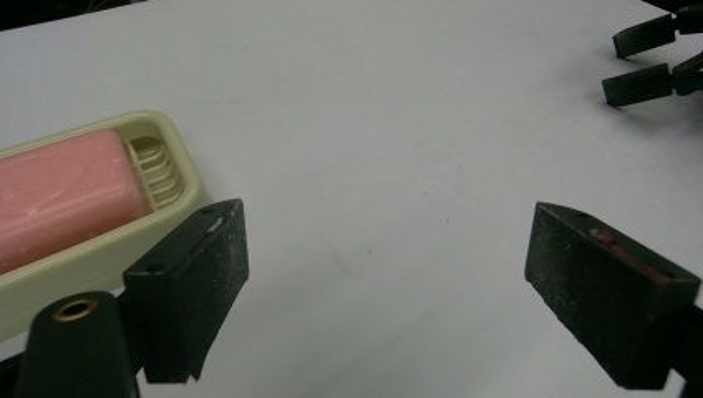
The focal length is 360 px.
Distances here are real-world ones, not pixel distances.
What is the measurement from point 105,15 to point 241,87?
165 millimetres

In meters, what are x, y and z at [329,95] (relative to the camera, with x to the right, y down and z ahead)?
(-0.017, -0.079, 0.274)

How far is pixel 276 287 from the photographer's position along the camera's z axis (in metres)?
0.181

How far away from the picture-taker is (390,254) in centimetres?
19.7

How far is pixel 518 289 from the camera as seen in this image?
0.189 metres

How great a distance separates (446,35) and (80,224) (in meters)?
0.322

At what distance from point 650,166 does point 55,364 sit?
1.073 ft

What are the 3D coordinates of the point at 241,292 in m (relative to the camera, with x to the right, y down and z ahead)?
(-0.055, 0.046, 0.179)

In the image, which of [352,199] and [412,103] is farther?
[412,103]

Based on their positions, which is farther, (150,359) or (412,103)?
(412,103)

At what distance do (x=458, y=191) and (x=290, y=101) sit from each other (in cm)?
13.7

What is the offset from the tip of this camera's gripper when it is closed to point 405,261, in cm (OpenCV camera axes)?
(1.9, 2.6, 8.1)

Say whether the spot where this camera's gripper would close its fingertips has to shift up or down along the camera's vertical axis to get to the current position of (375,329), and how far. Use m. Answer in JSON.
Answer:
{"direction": "down", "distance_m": 0.055}

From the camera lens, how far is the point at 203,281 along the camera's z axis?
0.073 meters

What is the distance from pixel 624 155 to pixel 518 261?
136 mm

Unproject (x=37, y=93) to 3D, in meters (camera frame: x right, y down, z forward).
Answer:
(-0.226, -0.076, 0.256)

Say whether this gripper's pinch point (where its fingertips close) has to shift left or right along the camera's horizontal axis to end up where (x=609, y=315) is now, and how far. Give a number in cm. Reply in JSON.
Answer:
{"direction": "right", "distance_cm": 4.1}

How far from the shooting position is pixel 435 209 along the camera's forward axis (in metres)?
0.216

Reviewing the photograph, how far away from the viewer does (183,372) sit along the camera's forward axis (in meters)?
0.068

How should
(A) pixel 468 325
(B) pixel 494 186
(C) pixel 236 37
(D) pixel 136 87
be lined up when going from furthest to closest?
(C) pixel 236 37 → (D) pixel 136 87 → (B) pixel 494 186 → (A) pixel 468 325

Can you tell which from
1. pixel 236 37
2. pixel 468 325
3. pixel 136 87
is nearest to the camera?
pixel 468 325

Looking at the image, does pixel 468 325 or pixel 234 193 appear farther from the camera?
pixel 234 193

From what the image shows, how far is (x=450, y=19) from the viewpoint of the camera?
0.357 metres

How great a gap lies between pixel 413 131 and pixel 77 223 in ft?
0.658

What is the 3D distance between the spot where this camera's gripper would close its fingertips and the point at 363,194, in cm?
10.7

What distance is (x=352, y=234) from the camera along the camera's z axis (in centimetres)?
20.3

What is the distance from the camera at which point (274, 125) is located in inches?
9.88
